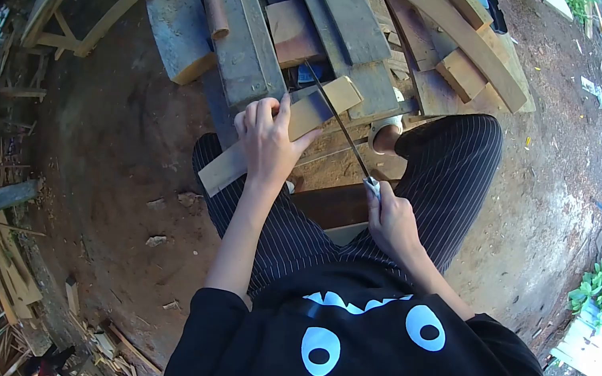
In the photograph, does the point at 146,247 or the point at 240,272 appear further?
the point at 146,247

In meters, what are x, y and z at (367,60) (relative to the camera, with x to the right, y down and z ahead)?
(0.097, -0.197, 0.327)

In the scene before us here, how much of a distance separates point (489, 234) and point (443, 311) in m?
1.151

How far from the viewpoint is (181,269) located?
1.229 meters

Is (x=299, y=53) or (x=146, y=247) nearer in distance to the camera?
(x=299, y=53)

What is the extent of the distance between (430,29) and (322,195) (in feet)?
1.495

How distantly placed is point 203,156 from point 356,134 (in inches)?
27.31

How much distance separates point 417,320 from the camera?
205mm

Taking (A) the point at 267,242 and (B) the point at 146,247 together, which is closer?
(A) the point at 267,242

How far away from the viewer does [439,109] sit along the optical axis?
36.9 centimetres

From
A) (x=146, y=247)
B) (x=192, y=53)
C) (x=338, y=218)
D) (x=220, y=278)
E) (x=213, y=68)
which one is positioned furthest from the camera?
(x=146, y=247)

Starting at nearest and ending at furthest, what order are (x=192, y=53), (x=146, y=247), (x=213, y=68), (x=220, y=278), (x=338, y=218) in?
(x=220, y=278), (x=192, y=53), (x=213, y=68), (x=338, y=218), (x=146, y=247)

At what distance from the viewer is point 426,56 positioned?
0.348 m

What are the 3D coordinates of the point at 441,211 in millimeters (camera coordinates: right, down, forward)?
(243, 38, 374)

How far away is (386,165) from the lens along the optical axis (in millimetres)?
999

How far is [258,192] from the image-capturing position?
33.1cm

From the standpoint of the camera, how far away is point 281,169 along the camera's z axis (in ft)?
1.090

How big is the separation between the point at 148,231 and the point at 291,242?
3.675 ft

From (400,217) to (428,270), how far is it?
94 millimetres

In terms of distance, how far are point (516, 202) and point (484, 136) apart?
106.8 cm

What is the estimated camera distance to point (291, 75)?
0.391m

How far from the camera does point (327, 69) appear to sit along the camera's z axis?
0.387 meters

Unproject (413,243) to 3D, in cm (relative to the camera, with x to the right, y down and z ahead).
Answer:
(15.7, 7.6, 31.3)
